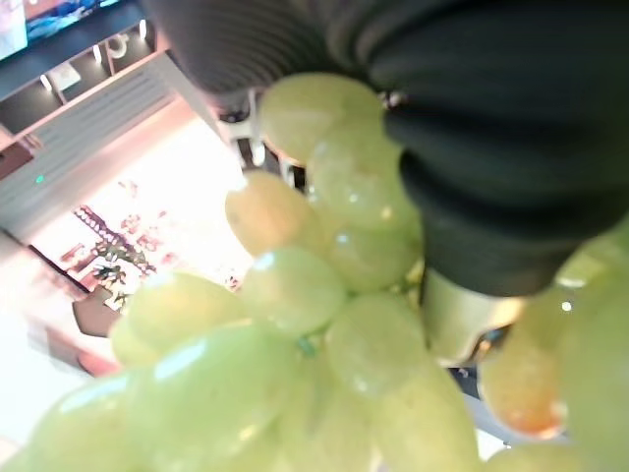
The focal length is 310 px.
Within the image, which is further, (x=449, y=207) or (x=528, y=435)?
(x=528, y=435)

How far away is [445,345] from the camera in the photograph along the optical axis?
7.4 cm

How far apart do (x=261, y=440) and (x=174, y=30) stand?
0.282 ft

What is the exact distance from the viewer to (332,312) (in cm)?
7.1

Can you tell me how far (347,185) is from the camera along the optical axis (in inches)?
2.70

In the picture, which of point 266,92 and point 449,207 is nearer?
point 449,207

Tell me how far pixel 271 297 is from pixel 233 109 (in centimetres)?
5.3

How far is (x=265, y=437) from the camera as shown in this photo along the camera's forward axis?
0.209 ft

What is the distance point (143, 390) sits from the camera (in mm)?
61

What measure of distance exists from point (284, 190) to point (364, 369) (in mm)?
51

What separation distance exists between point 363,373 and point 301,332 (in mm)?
16

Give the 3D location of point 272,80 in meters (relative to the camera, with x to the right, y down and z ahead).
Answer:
(-0.011, -0.042, 0.073)

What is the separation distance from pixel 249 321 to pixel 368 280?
29 millimetres

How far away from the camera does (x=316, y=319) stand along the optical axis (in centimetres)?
6.9

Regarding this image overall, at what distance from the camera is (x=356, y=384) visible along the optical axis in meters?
0.068

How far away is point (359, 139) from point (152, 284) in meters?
0.063

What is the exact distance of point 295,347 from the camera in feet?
0.228

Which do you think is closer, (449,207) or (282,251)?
(449,207)

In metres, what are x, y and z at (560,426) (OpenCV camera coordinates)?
(0.055, 0.039, 0.070)

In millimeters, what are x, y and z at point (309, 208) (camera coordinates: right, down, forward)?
(-3, -13, 82)

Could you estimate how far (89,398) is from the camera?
0.063 meters
